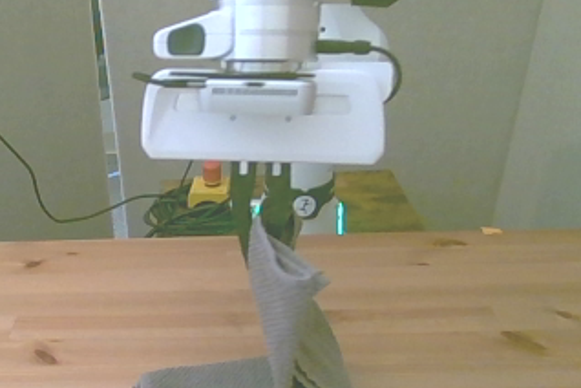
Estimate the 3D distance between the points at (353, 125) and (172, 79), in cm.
15.0
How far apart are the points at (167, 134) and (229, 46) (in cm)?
9.0
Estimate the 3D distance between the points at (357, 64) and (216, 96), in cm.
11.3
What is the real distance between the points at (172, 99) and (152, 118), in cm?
2.2
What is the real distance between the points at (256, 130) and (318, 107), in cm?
5.3
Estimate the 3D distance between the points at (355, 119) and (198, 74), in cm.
13.0
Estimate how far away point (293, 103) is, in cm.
56.9
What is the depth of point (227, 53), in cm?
54.4
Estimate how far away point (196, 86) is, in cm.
57.8
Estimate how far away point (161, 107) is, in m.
0.58
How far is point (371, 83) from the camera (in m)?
0.55
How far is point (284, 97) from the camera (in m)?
0.57
